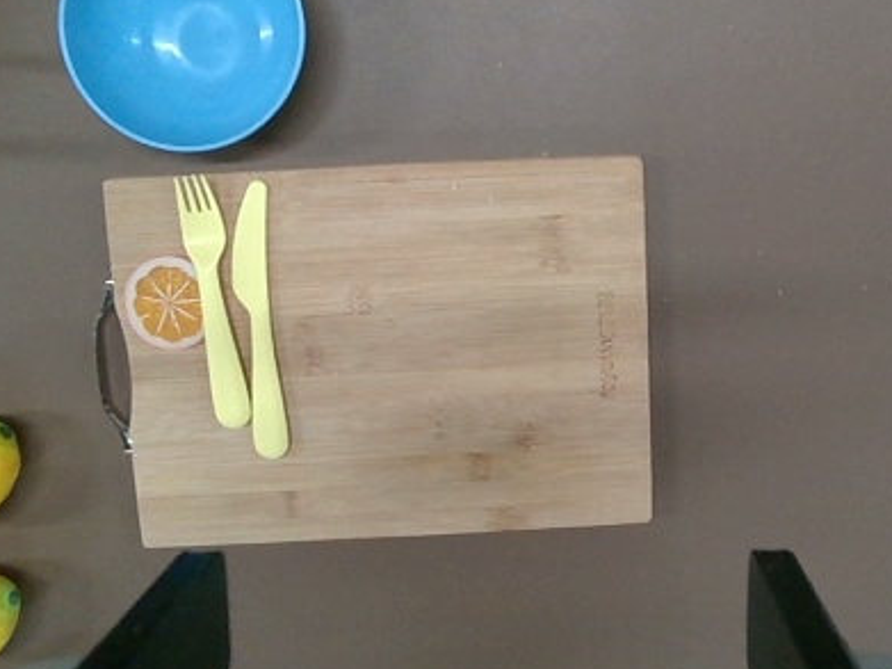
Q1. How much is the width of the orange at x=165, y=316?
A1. 4.5 centimetres

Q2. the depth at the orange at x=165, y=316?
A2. 54.0 centimetres

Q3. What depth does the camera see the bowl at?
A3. 51.8 centimetres

